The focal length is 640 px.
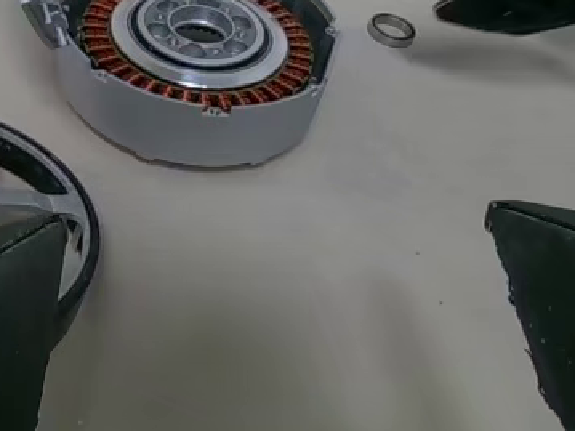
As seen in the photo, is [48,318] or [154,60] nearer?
[48,318]

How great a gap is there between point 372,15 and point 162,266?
0.155m

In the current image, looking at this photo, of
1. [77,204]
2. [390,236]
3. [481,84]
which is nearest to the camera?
[77,204]

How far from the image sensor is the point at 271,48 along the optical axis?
19.6cm

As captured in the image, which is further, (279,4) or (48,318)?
(279,4)

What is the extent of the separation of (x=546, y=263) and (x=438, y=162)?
129 millimetres

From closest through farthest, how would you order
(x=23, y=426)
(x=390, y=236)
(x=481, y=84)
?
(x=23, y=426) < (x=390, y=236) < (x=481, y=84)

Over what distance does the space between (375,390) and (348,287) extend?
0.094ft

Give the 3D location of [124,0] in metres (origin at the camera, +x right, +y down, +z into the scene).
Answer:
(-0.052, -0.069, 0.193)

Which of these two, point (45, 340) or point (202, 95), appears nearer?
point (45, 340)

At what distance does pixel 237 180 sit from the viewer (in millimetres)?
192

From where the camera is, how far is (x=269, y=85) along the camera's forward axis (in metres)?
0.186

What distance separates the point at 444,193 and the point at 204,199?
79 millimetres

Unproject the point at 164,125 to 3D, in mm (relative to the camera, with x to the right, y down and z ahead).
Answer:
(-34, -25, 171)

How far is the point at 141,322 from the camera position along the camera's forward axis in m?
0.150

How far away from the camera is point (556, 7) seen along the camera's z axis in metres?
0.218

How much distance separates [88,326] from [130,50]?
0.081 m

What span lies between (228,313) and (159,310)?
17 mm

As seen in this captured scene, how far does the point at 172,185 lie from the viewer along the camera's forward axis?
18.3cm

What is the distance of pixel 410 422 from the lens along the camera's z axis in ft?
0.512

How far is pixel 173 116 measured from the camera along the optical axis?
168mm

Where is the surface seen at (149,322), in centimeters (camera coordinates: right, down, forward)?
(-3.3, 2.6, 15.1)

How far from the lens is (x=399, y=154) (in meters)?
0.217
